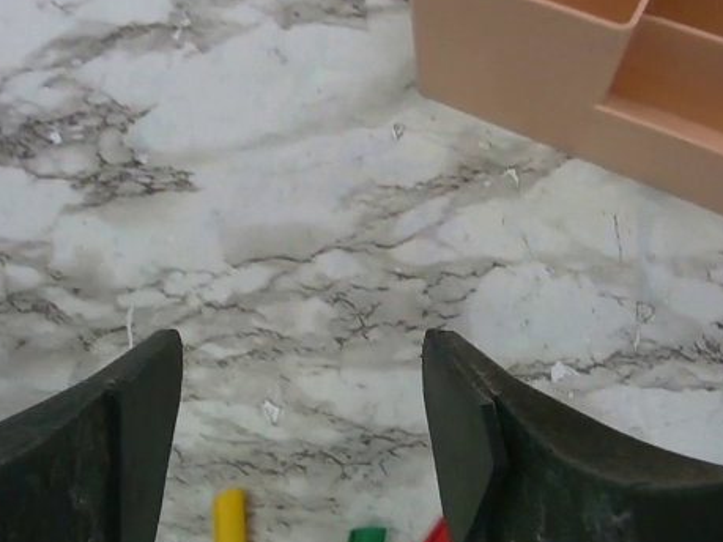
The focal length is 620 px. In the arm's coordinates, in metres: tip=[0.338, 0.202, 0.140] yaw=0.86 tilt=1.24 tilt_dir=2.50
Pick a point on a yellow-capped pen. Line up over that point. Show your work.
Yellow-capped pen: pixel (227, 508)
Where the gripper would land: (367, 409)
Error right in the picture ≈ -0.058 m
Error up in the picture ≈ -0.039 m
Picture right, in the arm's axes = (cos(yaw), sin(yaw)) = (cos(0.86), sin(0.86)) = (0.652, 0.758)
Picture up, in the arm's axes = (-sin(yaw), cos(yaw)) = (-0.758, 0.652)
Move = error right × picture right + error up × picture up = -0.058 × (0.652, 0.758) + (-0.039) × (-0.758, 0.652) = (-0.008, -0.069) m
Target = tip + move = (0.338, 0.202) + (-0.008, -0.069) = (0.330, 0.133) m
Length of the move = √((-0.008)² + (-0.069)²) = 0.069 m
Lined up already (within 0.02 m)? 0.069 ≥ 0.02, so no
